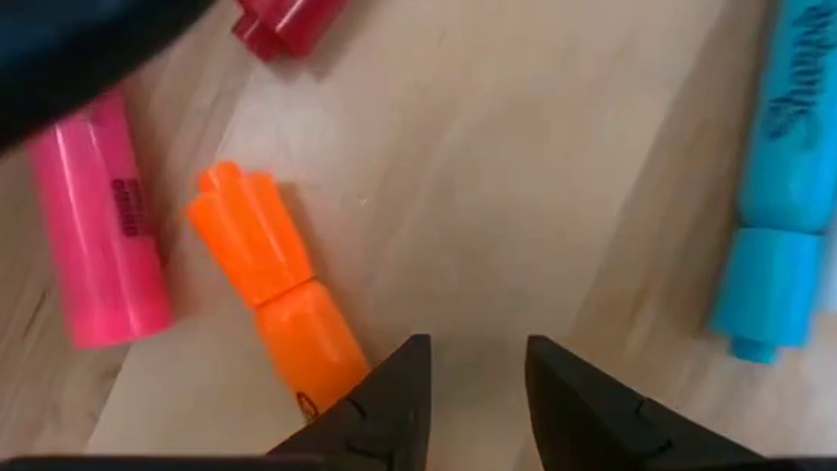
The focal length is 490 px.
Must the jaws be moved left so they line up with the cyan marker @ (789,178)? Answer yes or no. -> No.
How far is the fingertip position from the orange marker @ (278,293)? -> 4.7 centimetres.
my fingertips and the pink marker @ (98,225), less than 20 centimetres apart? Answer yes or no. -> Yes.
